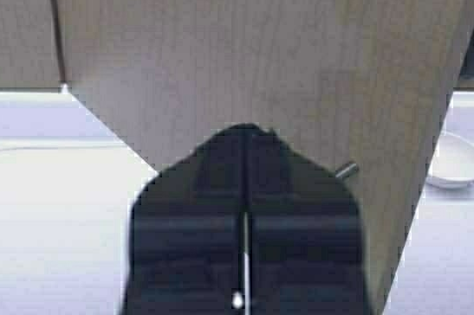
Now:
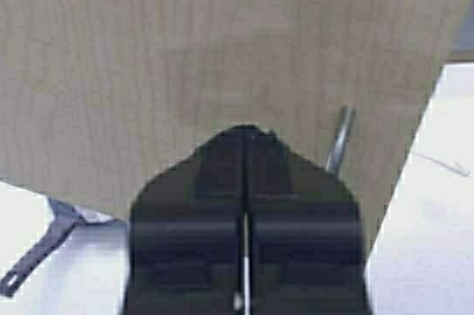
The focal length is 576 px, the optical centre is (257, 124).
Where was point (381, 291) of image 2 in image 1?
[471, 298]
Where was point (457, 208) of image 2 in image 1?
out of view
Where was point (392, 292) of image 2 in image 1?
out of view
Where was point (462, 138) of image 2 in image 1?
out of view
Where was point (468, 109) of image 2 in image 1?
out of view
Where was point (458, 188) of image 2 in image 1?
out of view
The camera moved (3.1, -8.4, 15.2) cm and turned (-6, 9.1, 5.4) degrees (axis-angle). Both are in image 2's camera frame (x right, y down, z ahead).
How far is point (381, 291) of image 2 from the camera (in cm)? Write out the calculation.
Match in image 1: (471, 298)
Lens distortion: small
With the camera's turn undone = (471, 298) rotated by (6, -9.1, -5.4) degrees = (380, 213)
Parallax in y = 213 - 291 = -78 px
Pixels from centre = 213 - 124 = 89 px
Depth = (focal length * move down - pixels from centre * move ahead) / parallax = (576 * (-8.4) - 89 * 15.2) / (-78) = (-4838.4 - 1352.8) / (-78) = -6191.2 / (-78) = 79.4 cm
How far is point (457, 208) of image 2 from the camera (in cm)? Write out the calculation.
Match in image 1: out of view, so can't triangulate
Depth: about 93.2 cm
